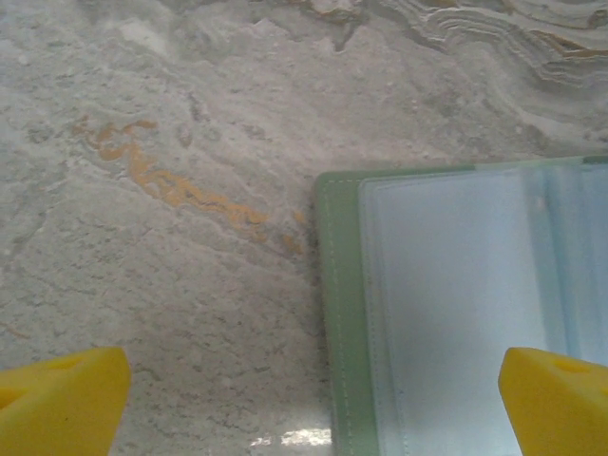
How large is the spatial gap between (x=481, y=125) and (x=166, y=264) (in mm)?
122

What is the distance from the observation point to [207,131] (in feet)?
0.420

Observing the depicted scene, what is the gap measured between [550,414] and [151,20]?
161 millimetres

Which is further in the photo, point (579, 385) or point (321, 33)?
point (321, 33)

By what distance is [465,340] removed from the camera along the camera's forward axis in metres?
0.130

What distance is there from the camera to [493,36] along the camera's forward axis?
0.457 feet

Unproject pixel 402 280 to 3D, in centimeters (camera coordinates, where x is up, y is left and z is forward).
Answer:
(-1.8, -3.3, 13.0)

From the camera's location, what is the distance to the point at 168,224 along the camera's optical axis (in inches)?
4.92

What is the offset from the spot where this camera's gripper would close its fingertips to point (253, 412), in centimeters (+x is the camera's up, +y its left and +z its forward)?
(-2.6, 2.0, 3.0)

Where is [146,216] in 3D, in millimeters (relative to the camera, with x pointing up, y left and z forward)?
(4, 54, 125)

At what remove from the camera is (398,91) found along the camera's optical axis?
0.135 metres

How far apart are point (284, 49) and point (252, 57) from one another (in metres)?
0.012

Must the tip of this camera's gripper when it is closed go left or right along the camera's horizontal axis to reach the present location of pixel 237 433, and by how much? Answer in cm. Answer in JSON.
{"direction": "left", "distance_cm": 2.5}

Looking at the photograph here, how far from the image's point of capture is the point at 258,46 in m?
0.131

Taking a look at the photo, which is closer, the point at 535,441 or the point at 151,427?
the point at 535,441

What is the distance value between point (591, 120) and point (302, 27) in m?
0.115

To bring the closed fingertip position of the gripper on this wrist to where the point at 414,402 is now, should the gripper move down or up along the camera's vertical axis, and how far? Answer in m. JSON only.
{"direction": "down", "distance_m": 0.025}

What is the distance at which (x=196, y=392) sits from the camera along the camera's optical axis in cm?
12.2

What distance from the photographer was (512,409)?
88 millimetres

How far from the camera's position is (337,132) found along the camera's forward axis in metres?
0.132

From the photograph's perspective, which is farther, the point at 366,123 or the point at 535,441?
the point at 366,123

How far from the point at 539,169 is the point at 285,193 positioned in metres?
0.092

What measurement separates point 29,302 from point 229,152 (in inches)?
3.20

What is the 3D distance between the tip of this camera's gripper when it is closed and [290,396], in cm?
3.9

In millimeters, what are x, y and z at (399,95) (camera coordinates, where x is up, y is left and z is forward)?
(48, -33, 135)
